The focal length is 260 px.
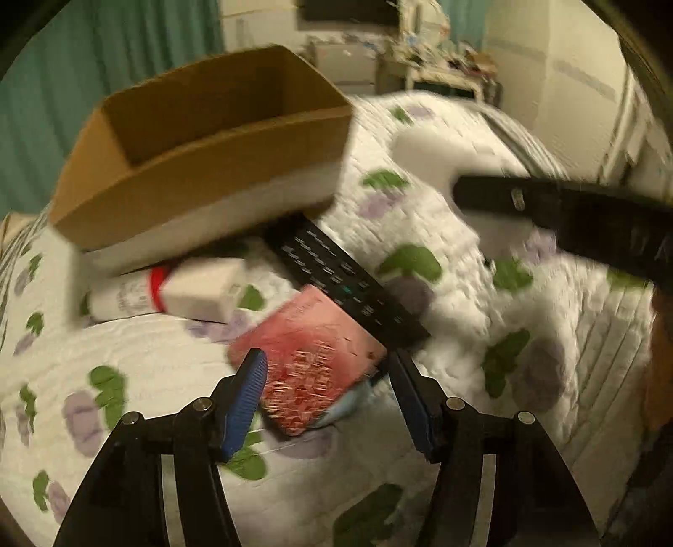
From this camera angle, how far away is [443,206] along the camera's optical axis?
7.80 inches

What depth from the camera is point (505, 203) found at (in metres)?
0.079

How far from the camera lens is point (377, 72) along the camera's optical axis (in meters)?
1.408

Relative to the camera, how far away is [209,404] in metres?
0.075

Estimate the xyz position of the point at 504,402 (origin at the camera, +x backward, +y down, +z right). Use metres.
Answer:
(-0.116, 0.068, 0.106)

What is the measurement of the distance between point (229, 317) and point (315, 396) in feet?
0.275

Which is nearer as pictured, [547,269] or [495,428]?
[495,428]

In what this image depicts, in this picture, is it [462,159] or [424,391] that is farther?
[462,159]

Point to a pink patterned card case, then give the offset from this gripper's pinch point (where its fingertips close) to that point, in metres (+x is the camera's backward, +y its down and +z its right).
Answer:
[312,362], offset (0.003, 0.002, -0.007)

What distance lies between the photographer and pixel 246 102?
0.248 meters

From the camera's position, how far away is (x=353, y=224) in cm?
22.7

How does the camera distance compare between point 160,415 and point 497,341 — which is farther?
point 497,341

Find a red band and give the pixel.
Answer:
[155, 286]

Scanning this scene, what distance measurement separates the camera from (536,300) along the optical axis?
0.132m

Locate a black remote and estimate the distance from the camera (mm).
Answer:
(344, 277), 178 mm

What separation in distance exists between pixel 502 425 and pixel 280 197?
0.618 feet

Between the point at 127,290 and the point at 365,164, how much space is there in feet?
0.832

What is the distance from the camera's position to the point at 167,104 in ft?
0.643

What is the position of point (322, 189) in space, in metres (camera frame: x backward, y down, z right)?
(-0.198, -0.079, -0.003)

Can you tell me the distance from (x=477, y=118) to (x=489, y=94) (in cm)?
199.6

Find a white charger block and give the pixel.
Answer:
(202, 291)
